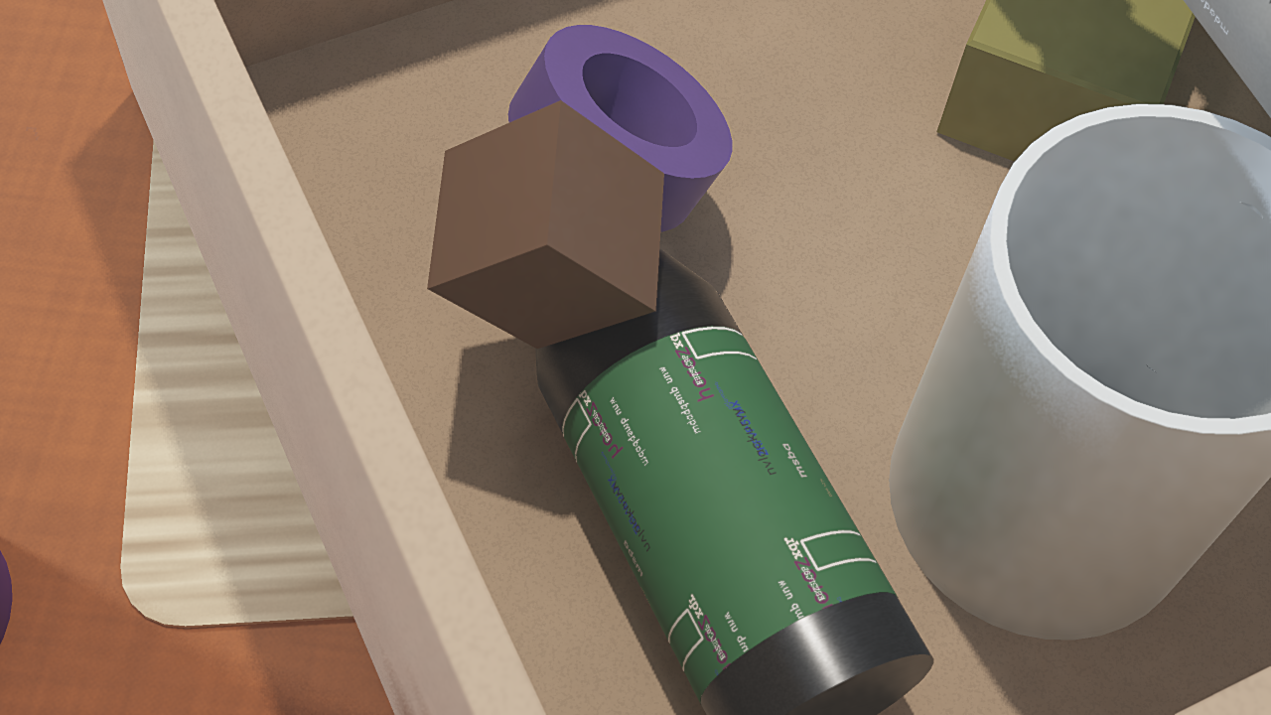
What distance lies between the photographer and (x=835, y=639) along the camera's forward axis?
0.331 meters

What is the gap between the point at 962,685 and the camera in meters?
0.378

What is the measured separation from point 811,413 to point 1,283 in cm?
21.0

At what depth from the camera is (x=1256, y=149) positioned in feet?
1.081

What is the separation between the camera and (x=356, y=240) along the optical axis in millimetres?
431

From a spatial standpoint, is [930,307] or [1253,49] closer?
[1253,49]

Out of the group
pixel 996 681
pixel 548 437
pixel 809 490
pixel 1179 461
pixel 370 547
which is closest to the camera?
pixel 370 547

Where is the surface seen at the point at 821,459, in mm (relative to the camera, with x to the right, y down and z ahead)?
(46, 25, 405)

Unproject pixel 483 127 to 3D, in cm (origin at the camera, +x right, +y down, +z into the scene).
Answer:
(-4.2, -6.3, 45.1)

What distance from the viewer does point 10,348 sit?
41.4cm

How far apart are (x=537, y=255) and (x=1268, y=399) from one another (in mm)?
160

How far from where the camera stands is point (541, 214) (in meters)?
0.336

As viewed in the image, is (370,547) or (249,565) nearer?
(370,547)

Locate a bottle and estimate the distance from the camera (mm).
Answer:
(728, 513), 345 mm

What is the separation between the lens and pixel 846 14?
47.9cm

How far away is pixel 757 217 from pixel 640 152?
6.8 centimetres

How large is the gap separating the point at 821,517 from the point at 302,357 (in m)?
0.141

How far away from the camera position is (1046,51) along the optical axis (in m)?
0.424
